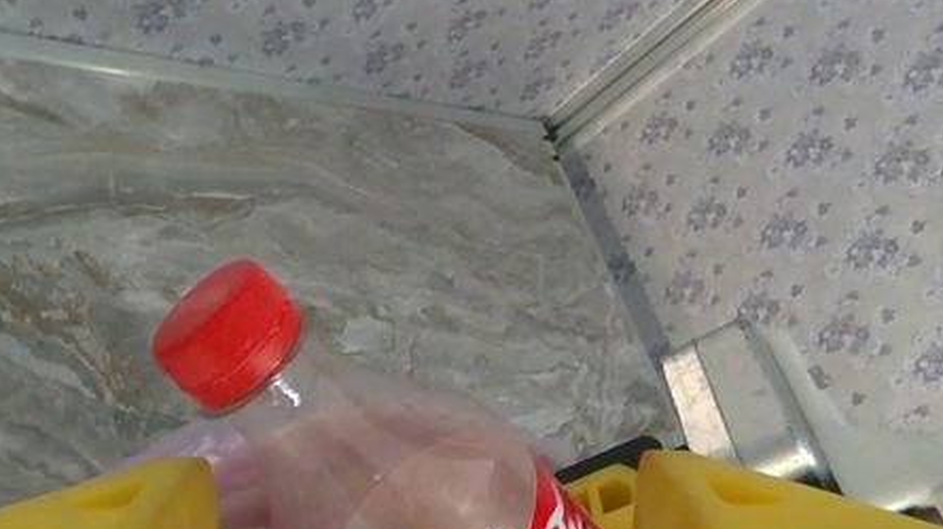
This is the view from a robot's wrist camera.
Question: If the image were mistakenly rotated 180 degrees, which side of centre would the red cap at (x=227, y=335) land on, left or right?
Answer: right

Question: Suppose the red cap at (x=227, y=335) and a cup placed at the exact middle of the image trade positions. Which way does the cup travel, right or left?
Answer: left

